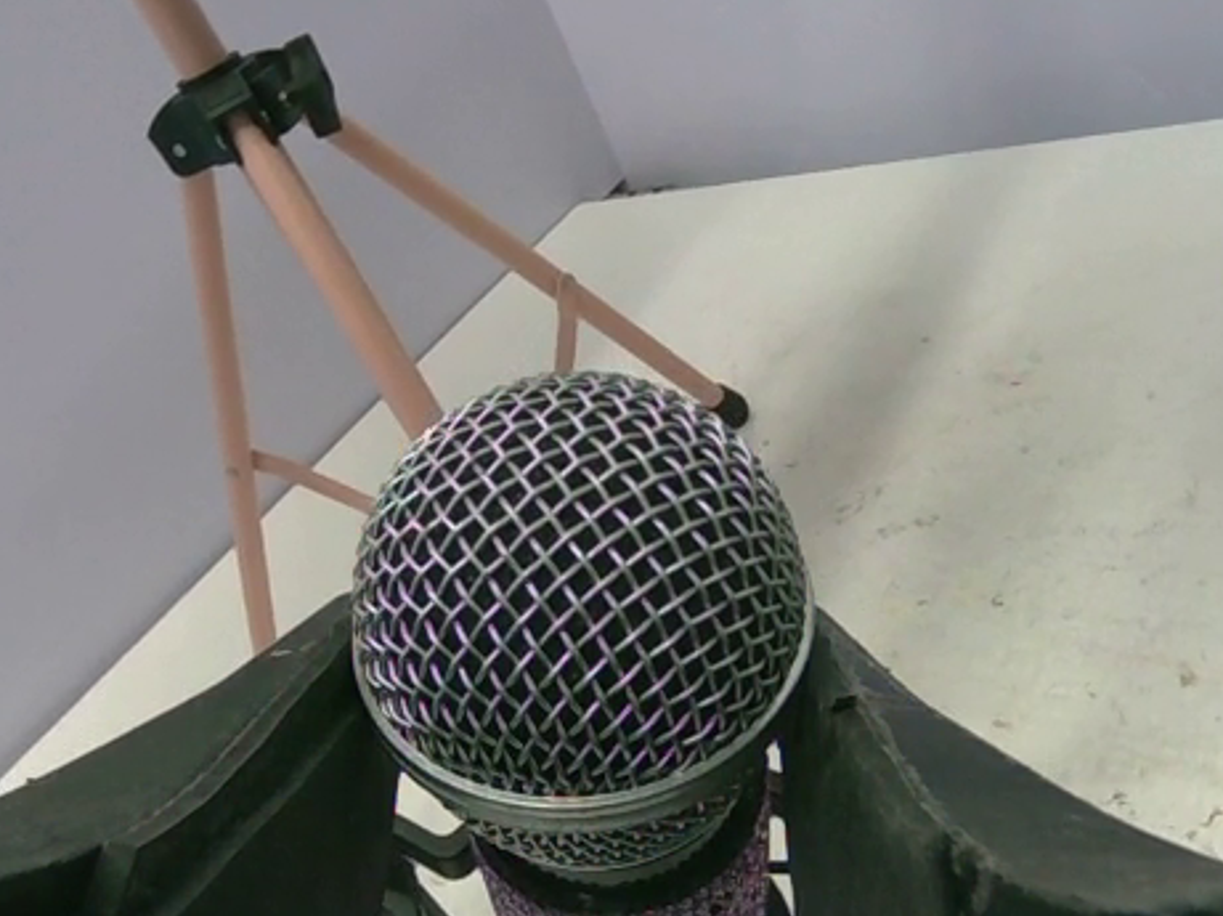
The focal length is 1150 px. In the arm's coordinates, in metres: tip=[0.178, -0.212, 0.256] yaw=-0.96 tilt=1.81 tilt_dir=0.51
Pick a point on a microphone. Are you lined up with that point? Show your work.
Microphone: pixel (579, 580)
Going straight down, the gripper lands: below the picture
Error right in the picture ≈ 0.014 m
Error up in the picture ≈ -0.029 m (as if seen from straight overhead; perspective puts the point's pixel above the landing spot)
Picture right, in the arm's axes = (cos(yaw), sin(yaw)) = (cos(-0.96), sin(-0.96)) = (0.574, -0.819)
Picture up, in the arm's axes = (-sin(yaw), cos(yaw)) = (0.819, 0.574)
Move = error right × picture right + error up × picture up = 0.014 × (0.574, -0.819) + (-0.029) × (0.819, 0.574) = (-0.016, -0.028) m
Goal = tip + move = (0.178, -0.212) + (-0.016, -0.028) = (0.162, -0.240) m
Length of the move = √((-0.016)² + (-0.028)²) = 0.032 m
Lined up (within 0.02 m)? 0.032 ≥ 0.02, so no
